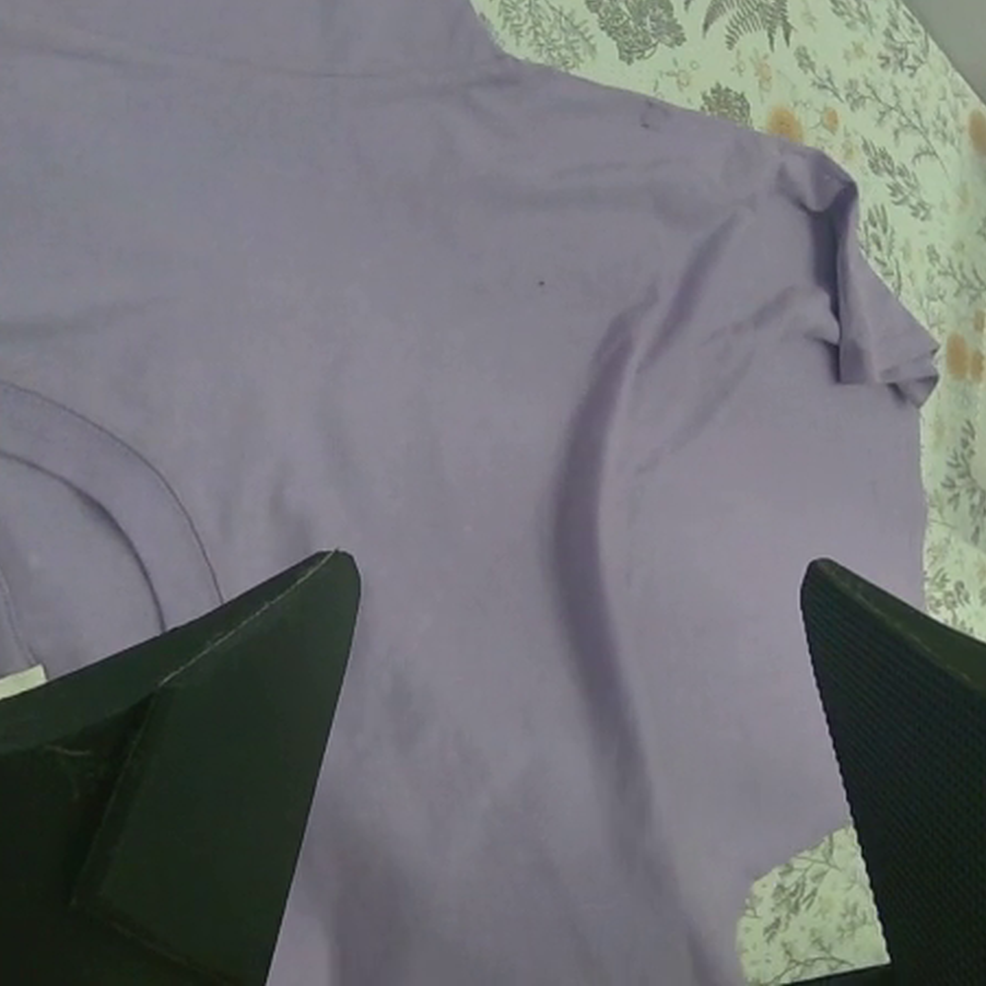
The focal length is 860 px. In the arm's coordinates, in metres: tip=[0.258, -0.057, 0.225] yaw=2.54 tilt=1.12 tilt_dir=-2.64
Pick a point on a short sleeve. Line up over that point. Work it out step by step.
Short sleeve: pixel (294, 3)
Where the gripper would land: (173, 539)
Offset right in the image ≈ 0.035 m
Offset up in the image ≈ 0.209 m
Image right, in the arm's axes = (cos(yaw), sin(yaw)) = (cos(2.54), sin(2.54)) = (-0.824, 0.566)
Image up, in the arm's axes = (-sin(yaw), cos(yaw)) = (-0.566, -0.824)
Move = offset right × image right + offset up × image up = 0.035 × (-0.824, 0.566) + 0.209 × (-0.566, -0.824) = (-0.147, -0.152) m
Target = tip + move = (0.258, -0.057) + (-0.147, -0.152) = (0.111, -0.209) m
Distance to move = √((-0.147)² + (-0.152)²) = 0.211 m
Lined up to begin with (within 0.02 m)? 0.211 ≥ 0.02, so no
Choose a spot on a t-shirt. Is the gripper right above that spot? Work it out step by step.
T-shirt: pixel (283, 274)
Where the gripper would land: (173, 539)
Offset right in the image ≈ 0.036 m
Offset up in the image ≈ 0.102 m
Image right, in the arm's axes = (cos(yaw), sin(yaw)) = (cos(2.54), sin(2.54)) = (-0.824, 0.566)
Image up, in the arm's axes = (-sin(yaw), cos(yaw)) = (-0.566, -0.824)
Move = offset right × image right + offset up × image up = 0.036 × (-0.824, 0.566) + 0.102 × (-0.566, -0.824) = (-0.087, -0.064) m
Target = tip + move = (0.258, -0.057) + (-0.087, -0.064) = (0.171, -0.121) m
Distance to move = √((-0.087)² + (-0.064)²) = 0.108 m
Lined up (within 0.02 m)? 0.108 ≥ 0.02, so no
